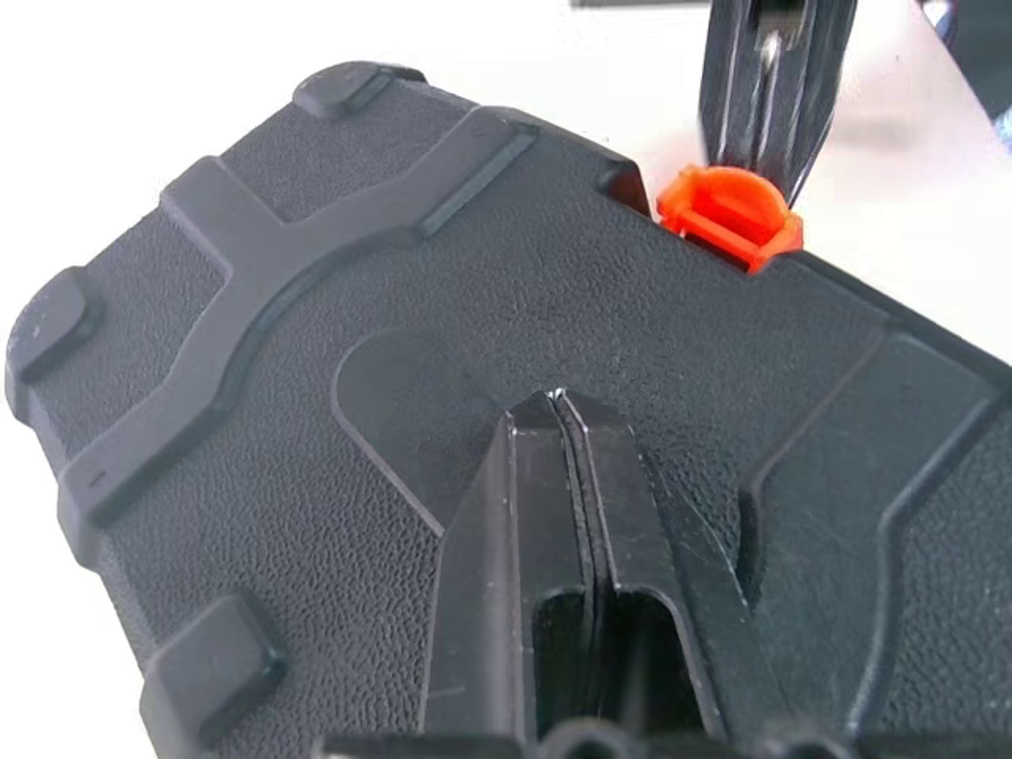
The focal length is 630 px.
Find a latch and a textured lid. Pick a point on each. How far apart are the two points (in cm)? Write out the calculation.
Latch: at (728, 211), depth ≈ 12.5 cm
Textured lid: at (397, 285), depth ≈ 14.0 cm
Offset across the image ≈ 7.0 cm
Depth offset = 14.0 − 12.5 = 1.5 cm
Total distance = √(offset across the image² + depth offset²) = √(7.0² + 1.5²) = 7.2 cm
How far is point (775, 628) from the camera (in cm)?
8.6
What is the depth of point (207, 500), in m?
0.121
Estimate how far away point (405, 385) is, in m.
0.121
